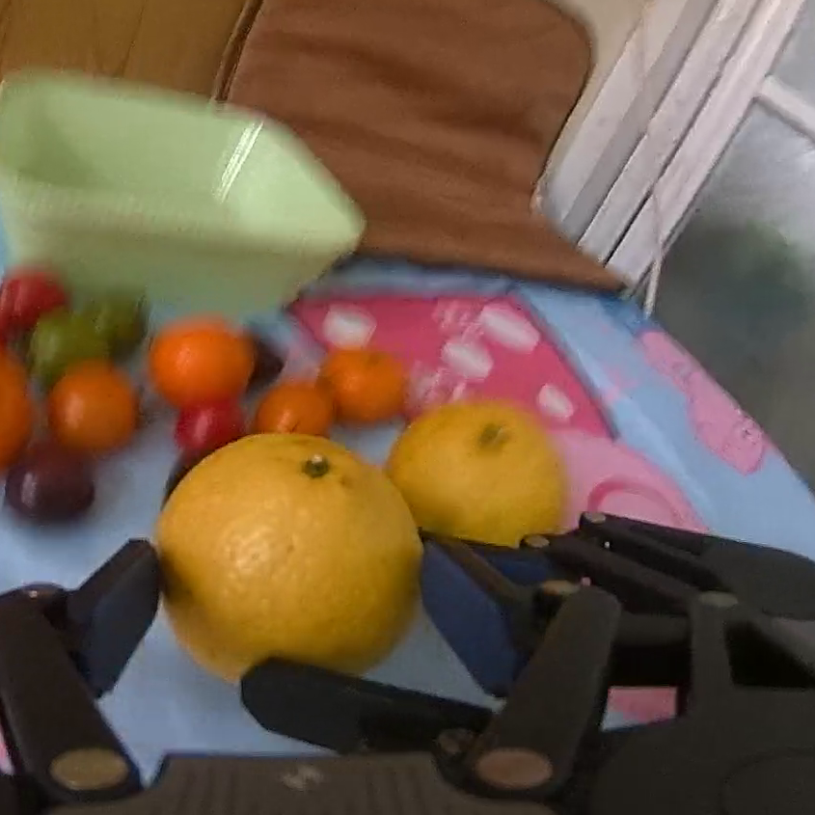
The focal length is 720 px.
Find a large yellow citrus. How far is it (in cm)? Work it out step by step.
Pixel: (478, 471)
Endpoints: (390, 453), (565, 486)
Apparent size = √((565 - 390)² + (486 - 453)²) = 178 px
Actual size ≈ 6.2 cm
Depth = focal length · actual size / apparent size = 720 · 6.2 / 178 = 25.1 cm
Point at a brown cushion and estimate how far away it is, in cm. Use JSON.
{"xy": [425, 74], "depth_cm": 54.9}
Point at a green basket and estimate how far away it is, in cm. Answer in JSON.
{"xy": [115, 218], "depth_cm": 26.8}
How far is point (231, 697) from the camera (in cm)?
19.4
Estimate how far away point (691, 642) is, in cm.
8.4
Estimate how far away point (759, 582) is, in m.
0.165
